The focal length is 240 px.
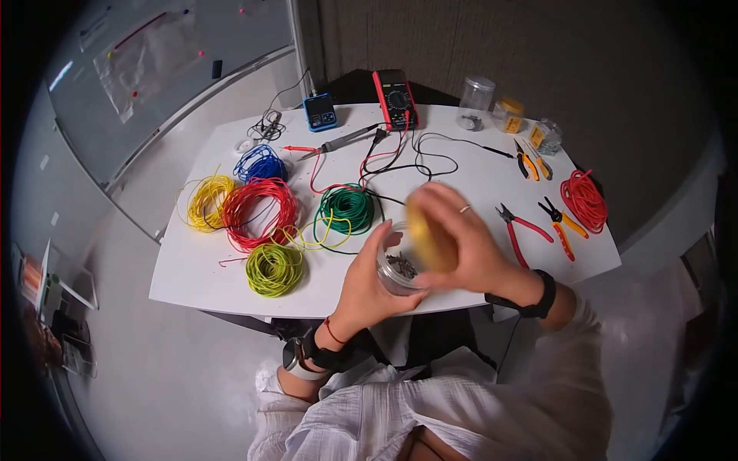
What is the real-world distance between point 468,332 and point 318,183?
1.823 ft

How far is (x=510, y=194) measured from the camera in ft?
1.510

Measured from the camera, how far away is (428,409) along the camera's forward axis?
19.7 centimetres

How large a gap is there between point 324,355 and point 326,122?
0.518 meters

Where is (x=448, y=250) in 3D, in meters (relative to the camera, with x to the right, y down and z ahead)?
(0.070, 0.020, 0.210)

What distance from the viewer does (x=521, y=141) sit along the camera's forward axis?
0.568m

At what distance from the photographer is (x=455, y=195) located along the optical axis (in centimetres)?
22.9

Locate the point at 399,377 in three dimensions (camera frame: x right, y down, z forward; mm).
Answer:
(50, 271, 365)

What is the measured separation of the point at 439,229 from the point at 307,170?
0.371 m

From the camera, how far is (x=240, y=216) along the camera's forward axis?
422 millimetres

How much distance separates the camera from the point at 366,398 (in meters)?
0.227

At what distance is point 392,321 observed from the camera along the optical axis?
1.033m

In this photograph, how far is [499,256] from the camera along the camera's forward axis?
218 mm

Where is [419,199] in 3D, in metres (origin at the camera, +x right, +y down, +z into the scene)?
(0.039, -0.024, 0.194)

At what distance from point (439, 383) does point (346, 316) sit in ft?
0.481

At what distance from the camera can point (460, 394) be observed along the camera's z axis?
0.690ft

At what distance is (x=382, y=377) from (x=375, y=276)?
24.7 cm
